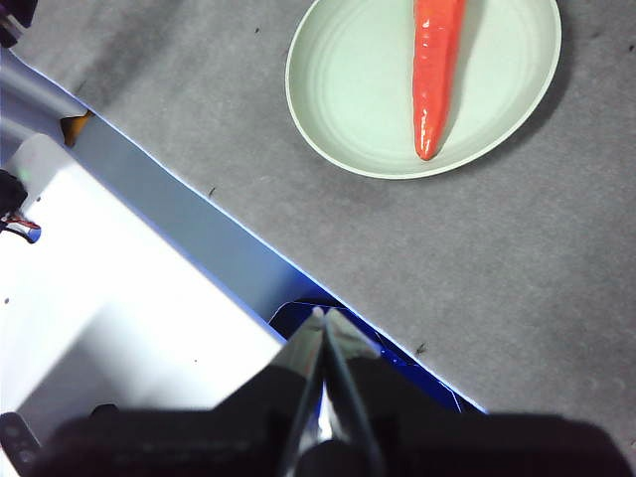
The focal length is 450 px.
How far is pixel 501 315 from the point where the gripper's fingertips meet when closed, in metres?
0.194

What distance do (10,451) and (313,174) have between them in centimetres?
34.0

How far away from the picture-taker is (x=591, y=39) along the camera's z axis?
313mm

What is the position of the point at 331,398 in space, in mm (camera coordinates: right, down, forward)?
(1, 41, 112)

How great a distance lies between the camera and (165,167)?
410mm

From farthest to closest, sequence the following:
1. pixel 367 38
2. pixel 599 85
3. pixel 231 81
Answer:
pixel 231 81, pixel 367 38, pixel 599 85

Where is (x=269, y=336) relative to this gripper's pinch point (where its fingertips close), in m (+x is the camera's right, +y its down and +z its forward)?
(-0.043, 0.051, 0.213)

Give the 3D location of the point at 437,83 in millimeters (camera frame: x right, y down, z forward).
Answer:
(78, -107, 314)

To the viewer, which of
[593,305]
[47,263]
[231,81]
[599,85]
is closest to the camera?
[593,305]

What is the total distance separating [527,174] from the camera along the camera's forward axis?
0.305m

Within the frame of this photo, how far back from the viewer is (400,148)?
336 mm

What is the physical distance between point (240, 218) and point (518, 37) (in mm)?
249

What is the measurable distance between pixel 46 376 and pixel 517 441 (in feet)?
1.522

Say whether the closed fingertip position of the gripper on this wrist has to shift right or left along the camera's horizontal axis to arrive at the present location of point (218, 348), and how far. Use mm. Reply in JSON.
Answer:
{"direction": "left", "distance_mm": 86}

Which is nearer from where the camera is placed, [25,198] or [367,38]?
[367,38]

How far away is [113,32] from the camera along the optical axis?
48.0 centimetres

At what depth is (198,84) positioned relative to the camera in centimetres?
42.2

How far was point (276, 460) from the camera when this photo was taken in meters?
0.064

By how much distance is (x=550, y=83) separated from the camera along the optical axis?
0.315 metres

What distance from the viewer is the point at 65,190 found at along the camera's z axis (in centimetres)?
45.8

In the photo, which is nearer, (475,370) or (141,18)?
(475,370)

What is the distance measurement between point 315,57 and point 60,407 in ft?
1.247

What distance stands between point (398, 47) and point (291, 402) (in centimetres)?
33.7

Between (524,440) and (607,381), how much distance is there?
0.845ft

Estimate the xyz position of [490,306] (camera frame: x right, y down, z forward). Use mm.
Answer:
(107, 45, 293)

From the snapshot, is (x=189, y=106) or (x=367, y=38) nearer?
(x=367, y=38)

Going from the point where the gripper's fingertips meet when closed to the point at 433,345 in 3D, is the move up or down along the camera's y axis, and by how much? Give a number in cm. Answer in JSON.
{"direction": "down", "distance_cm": 4.6}
